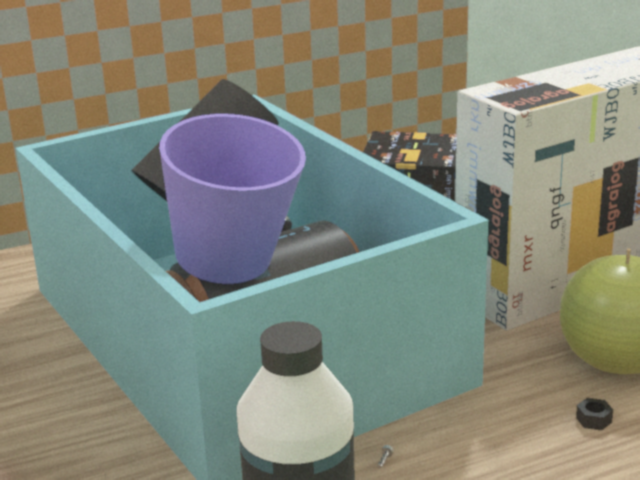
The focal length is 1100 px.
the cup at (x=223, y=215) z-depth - 65 cm.
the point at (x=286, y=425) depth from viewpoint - 53 cm.
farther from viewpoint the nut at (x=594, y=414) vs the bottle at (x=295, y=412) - The nut.
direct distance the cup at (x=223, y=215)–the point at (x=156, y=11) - 55 cm.
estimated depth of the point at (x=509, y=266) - 76 cm.
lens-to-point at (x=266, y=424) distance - 53 cm.
